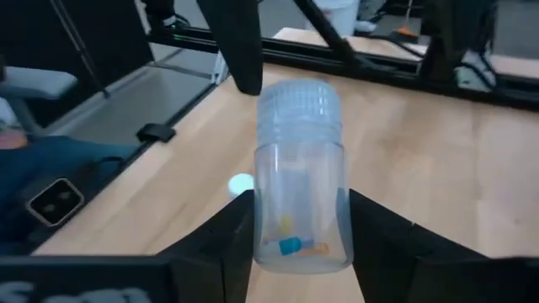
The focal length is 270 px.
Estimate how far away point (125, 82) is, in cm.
229.0
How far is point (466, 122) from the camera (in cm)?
40.1
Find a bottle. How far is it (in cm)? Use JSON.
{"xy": [304, 245], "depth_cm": 8.3}
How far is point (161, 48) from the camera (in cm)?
273.5
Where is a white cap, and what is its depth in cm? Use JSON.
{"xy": [242, 181], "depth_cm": 26.4}
